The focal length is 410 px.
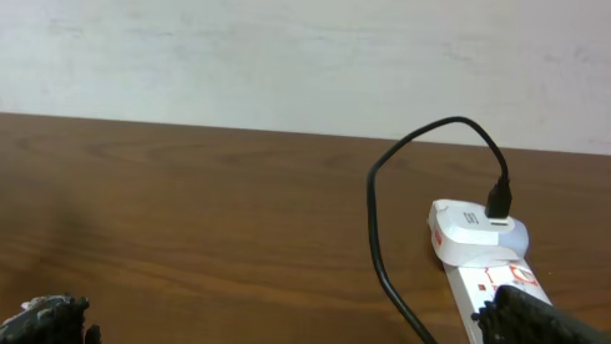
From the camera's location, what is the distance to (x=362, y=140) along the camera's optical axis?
2.013 ft

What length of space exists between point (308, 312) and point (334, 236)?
0.333ft

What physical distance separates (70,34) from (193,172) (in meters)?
0.307

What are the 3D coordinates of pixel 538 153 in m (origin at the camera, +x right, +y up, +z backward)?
(0.327, 0.025, -0.594)

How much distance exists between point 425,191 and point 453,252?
0.508ft

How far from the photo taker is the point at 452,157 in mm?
570

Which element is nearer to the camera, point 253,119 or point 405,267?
point 405,267

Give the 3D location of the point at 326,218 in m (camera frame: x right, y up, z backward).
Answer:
(0.021, -0.050, -0.431)

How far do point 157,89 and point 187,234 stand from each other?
315 mm

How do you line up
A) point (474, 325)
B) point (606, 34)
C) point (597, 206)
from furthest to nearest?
point (606, 34) → point (597, 206) → point (474, 325)

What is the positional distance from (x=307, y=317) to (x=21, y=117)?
62.5 centimetres

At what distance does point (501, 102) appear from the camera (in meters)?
0.594

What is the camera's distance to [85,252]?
36.7cm

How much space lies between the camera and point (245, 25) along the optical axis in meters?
0.566

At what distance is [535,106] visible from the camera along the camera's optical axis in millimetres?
593

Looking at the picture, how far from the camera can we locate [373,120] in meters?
0.620

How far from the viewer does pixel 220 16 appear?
563mm

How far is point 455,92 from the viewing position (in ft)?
1.940

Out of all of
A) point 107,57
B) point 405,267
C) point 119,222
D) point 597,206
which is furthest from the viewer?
point 107,57

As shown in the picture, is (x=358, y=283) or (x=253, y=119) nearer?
(x=358, y=283)

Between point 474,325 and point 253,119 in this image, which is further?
point 253,119

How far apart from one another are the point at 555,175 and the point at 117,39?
2.080 feet

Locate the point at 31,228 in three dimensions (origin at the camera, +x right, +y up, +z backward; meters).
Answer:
(-0.282, -0.058, -0.393)
